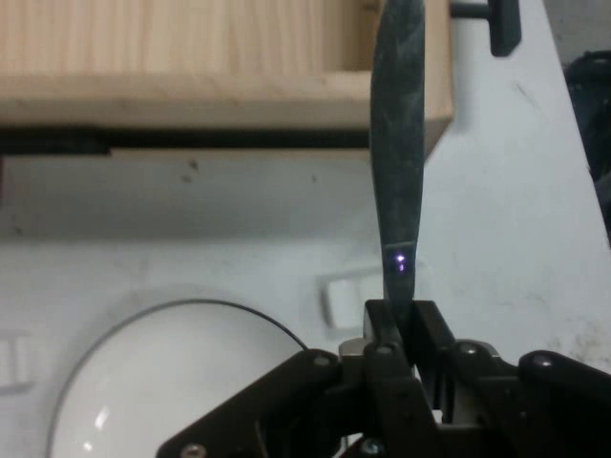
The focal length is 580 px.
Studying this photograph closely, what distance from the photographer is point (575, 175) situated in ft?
1.286

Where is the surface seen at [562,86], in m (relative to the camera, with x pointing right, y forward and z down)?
(0.179, 0.407, -0.099)

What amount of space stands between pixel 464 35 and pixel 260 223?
199 millimetres

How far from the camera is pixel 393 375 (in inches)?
4.84

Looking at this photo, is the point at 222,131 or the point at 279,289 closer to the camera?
the point at 222,131

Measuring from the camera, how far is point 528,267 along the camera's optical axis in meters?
0.379

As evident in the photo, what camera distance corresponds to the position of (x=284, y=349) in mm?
367

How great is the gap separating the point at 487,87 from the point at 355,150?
0.423 feet

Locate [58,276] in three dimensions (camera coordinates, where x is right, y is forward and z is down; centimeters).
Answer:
(-16.4, 38.7, 3.2)

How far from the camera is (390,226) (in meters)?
0.175

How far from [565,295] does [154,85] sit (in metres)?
0.281

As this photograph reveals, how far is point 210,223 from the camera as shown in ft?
1.286

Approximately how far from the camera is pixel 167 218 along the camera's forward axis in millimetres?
393

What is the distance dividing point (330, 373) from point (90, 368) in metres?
0.269

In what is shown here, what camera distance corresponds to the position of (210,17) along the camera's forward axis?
42.2 cm

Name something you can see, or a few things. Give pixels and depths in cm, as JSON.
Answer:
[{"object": "knife", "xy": [400, 172], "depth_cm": 17.1}]

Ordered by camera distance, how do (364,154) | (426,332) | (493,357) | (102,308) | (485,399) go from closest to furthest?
(485,399), (493,357), (426,332), (364,154), (102,308)

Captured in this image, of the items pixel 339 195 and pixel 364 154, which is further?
pixel 339 195
